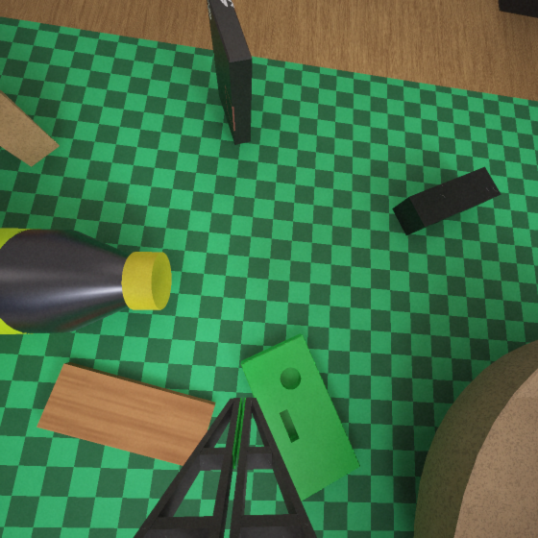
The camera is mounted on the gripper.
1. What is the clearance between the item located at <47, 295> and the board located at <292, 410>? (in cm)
5.3 centimetres
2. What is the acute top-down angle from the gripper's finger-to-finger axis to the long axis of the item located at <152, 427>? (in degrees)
17°
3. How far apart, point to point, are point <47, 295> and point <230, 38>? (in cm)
14.3 centimetres
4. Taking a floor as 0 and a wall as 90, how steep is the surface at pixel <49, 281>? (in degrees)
25°
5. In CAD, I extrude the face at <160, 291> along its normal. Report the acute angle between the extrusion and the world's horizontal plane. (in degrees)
0°
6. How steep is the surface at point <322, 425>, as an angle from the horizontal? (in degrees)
0°
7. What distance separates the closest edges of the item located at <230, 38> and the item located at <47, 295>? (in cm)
9.3 centimetres
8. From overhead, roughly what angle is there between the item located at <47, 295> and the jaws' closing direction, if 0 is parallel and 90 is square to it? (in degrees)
0°
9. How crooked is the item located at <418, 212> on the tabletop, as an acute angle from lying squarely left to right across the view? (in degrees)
23°
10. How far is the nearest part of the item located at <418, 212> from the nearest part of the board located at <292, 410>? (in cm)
10.4 centimetres
